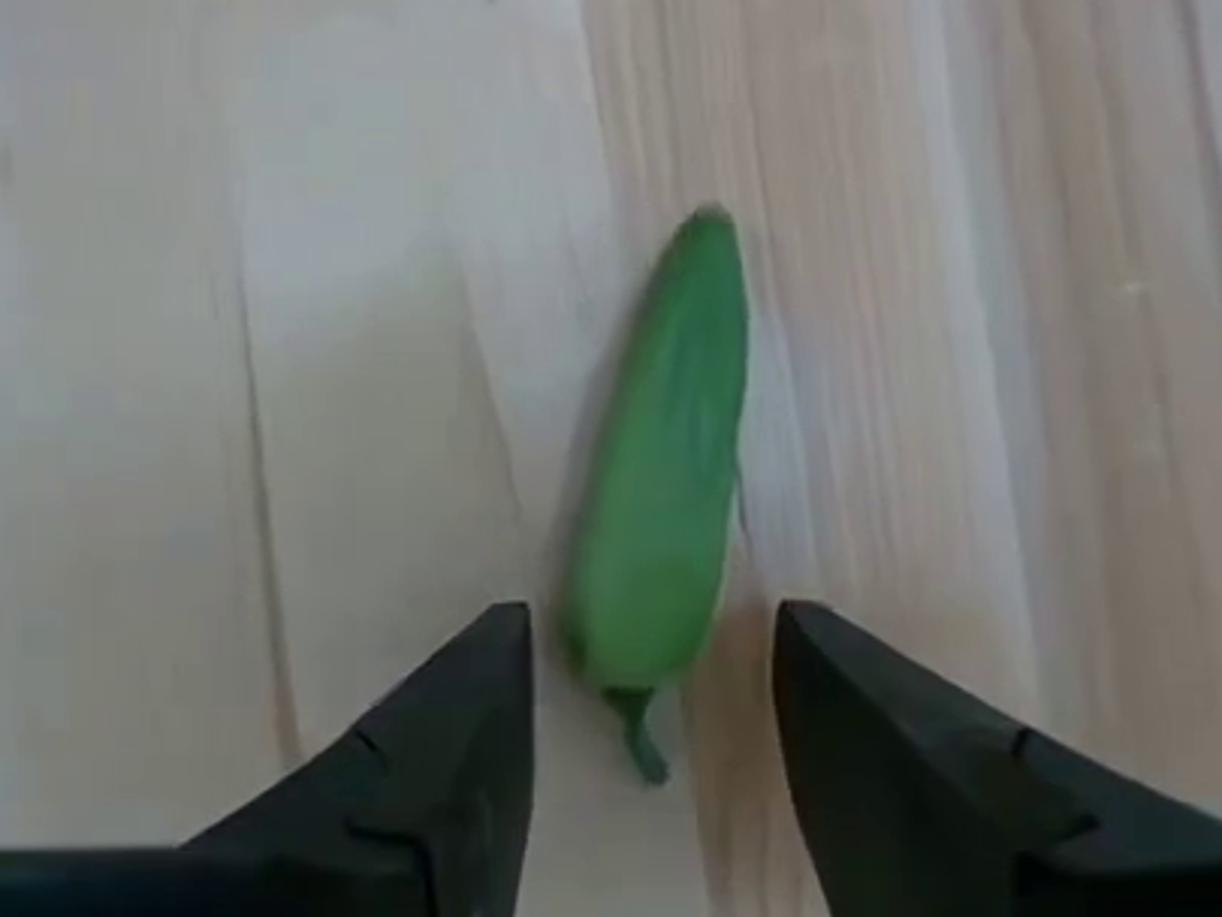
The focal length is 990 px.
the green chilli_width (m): 0.017
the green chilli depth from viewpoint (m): 0.106
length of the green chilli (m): 0.058
